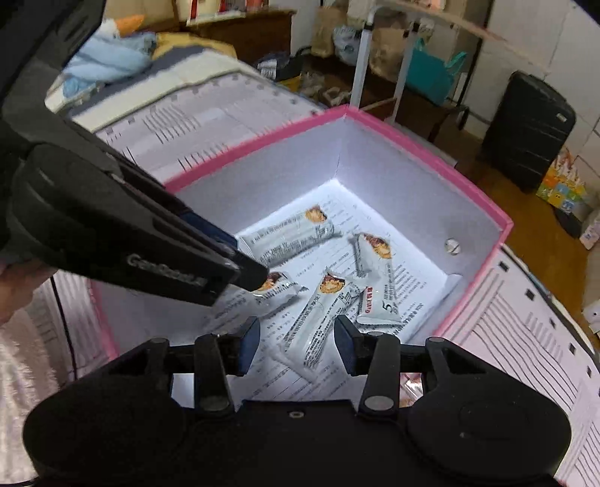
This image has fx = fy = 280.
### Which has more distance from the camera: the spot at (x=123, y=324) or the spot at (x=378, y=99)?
spot at (x=378, y=99)

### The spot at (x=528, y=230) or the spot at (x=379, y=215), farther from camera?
spot at (x=528, y=230)

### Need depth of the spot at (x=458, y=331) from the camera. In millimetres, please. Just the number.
245

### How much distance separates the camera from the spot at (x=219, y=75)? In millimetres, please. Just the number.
569

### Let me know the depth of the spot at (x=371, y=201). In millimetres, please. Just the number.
323

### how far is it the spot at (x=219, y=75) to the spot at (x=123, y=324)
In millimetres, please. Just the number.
656

